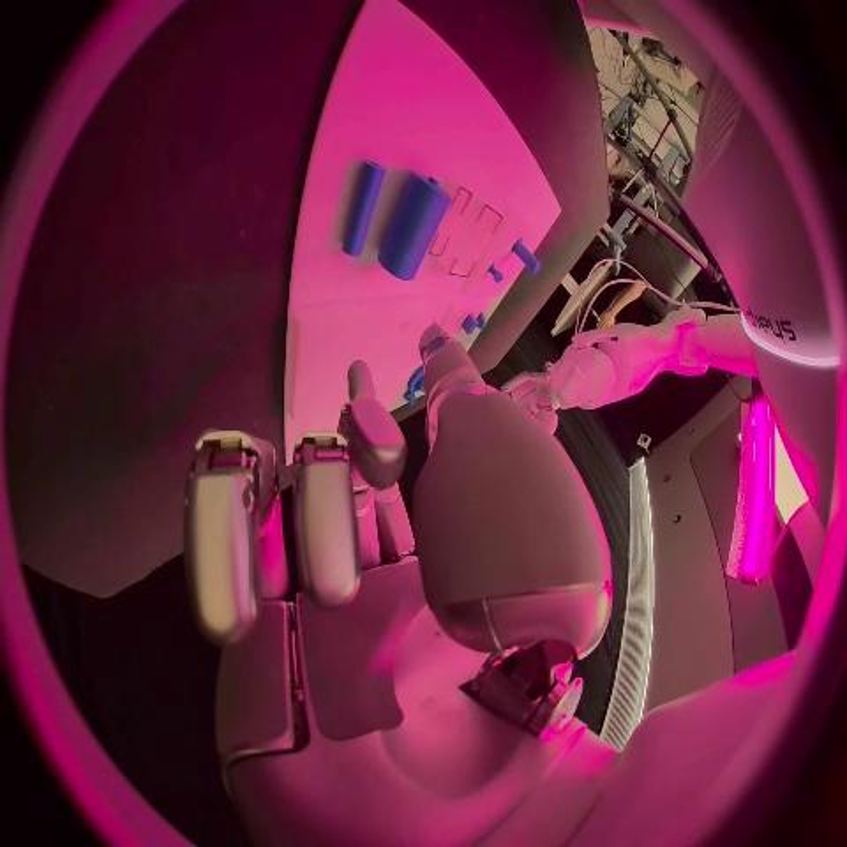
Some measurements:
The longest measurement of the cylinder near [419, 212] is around 6.0 centimetres.
